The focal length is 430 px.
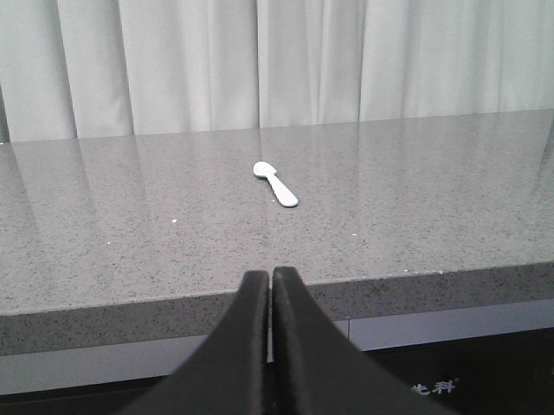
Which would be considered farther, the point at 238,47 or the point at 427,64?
the point at 427,64

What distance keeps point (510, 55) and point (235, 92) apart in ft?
2.095

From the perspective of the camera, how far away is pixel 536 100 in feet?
3.379

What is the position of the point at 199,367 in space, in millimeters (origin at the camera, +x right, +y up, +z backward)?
(-11, -30, -72)

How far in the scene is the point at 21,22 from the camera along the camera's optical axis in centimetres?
85.5

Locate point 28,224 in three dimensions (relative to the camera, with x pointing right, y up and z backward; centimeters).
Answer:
(-27.7, -4.0, -50.9)

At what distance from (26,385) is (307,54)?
0.794 metres

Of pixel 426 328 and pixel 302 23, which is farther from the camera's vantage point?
pixel 302 23

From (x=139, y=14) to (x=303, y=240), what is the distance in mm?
659

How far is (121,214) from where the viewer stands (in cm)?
52.4

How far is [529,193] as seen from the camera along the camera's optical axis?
1.747ft

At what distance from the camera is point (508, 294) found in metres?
0.392

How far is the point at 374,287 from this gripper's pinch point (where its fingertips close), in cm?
27.5

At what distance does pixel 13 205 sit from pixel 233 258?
1.131ft

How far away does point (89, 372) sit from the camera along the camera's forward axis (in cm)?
38.3

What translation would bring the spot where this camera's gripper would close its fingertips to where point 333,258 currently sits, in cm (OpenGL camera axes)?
(6.2, -3.4, -28.2)

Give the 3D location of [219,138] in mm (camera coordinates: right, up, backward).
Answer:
(-97, 106, -889)

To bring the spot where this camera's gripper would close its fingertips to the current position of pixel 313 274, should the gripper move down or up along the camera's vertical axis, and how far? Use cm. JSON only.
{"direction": "down", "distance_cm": 4.4}

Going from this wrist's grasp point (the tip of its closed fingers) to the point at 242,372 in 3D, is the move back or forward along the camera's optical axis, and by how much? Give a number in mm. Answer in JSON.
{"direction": "back", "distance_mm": 50}

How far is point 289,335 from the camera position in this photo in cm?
8.9

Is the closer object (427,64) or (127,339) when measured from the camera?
(127,339)

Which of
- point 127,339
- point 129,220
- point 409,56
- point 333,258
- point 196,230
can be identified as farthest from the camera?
point 409,56

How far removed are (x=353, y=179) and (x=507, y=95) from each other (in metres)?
0.644

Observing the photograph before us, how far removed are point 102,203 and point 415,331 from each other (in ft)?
1.316

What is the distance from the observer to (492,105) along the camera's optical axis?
1025 mm

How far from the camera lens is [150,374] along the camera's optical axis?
0.392m

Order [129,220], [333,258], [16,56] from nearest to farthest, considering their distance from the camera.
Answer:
[333,258] < [129,220] < [16,56]
